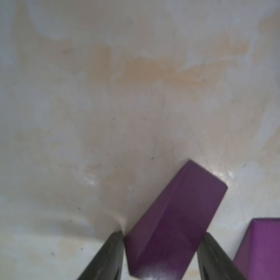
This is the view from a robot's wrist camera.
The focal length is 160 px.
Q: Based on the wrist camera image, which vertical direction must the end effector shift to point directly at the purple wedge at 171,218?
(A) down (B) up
(B) up
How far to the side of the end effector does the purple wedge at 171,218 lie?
right 0.7 centimetres
